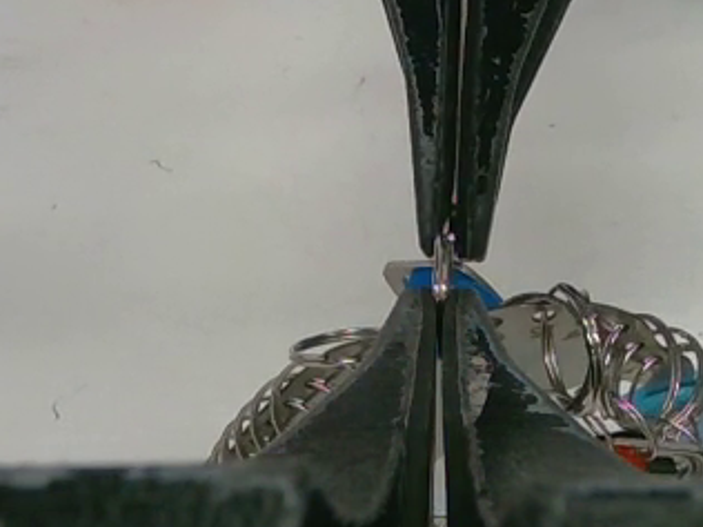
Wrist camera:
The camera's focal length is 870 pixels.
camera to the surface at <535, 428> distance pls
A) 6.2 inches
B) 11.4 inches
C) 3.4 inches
C) 3.4 inches
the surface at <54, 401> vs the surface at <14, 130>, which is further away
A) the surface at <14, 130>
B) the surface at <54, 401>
A) the surface at <14, 130>
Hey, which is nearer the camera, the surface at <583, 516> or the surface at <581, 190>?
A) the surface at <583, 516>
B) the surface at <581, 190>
A) the surface at <583, 516>
